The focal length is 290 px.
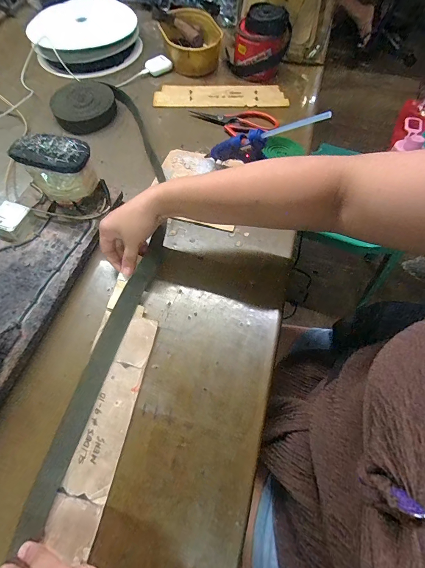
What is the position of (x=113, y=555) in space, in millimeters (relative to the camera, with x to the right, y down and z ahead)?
(-98, 267, 303)

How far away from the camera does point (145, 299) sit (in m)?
0.407

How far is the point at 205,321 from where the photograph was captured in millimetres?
404

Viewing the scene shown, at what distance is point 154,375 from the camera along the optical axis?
37.2cm

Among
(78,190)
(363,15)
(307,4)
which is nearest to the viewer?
(78,190)

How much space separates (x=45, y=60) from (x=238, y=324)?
2.538 ft

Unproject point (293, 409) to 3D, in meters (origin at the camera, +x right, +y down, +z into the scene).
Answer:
(0.106, 0.162, 0.397)

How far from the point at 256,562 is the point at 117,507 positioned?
7.60 inches

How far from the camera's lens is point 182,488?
325mm

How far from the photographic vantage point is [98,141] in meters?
0.557

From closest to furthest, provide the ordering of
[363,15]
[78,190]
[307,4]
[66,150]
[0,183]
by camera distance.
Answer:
1. [66,150]
2. [78,190]
3. [0,183]
4. [307,4]
5. [363,15]

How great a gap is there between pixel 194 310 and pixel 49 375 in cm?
19.7

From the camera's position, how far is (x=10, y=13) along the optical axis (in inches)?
31.24

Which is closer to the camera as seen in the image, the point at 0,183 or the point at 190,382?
the point at 190,382

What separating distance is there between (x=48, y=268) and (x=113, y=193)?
0.158m

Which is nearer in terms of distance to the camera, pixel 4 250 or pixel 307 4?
pixel 4 250

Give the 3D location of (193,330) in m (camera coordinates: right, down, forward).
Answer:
(-0.026, 0.061, 0.399)

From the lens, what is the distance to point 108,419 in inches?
13.63

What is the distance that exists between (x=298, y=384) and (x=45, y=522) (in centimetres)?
34.3

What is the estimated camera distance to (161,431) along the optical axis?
34.8 centimetres

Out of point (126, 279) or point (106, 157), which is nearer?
point (126, 279)

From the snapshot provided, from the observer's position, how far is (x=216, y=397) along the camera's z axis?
0.365 meters

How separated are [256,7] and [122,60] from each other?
12.52 inches
